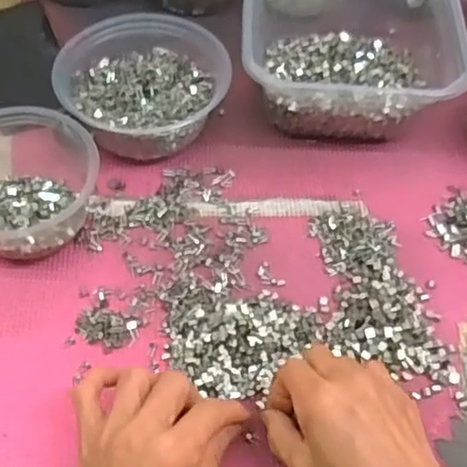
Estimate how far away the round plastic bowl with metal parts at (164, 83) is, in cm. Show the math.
Opposite edges: (51, 78), (232, 78)
Physical span ≈ 14.8 cm
Span in the image = 232 - 51 = 181 px
Focal length ≈ 620 px
Distance from the camera = focal length · physical span / span in the image = 620 · 14.8 / 181 = 50.7 cm
